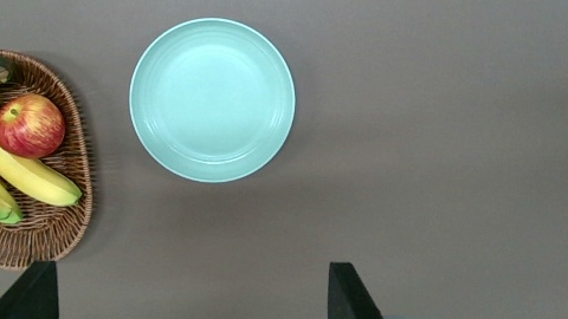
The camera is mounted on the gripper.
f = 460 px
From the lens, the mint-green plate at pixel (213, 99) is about 22.3 inches away.
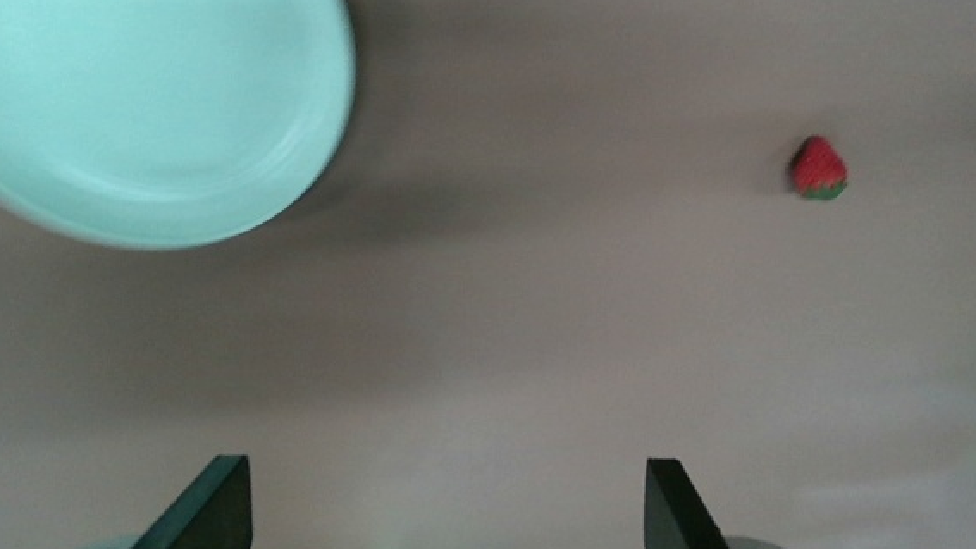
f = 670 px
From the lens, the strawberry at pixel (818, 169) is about 15.9 inches away.
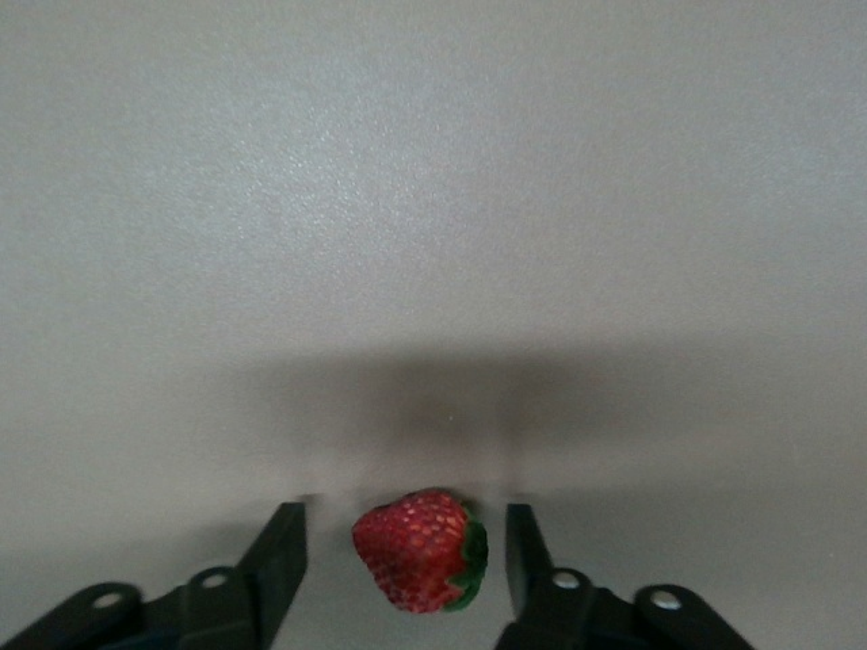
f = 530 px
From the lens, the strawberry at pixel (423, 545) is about 5.3 inches away.
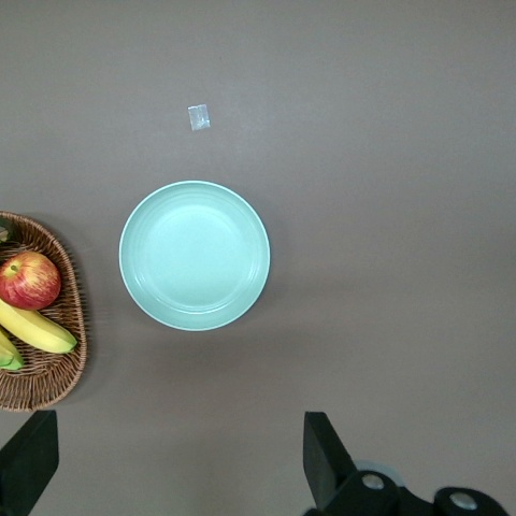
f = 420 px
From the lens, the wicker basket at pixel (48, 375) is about 23.4 inches away.
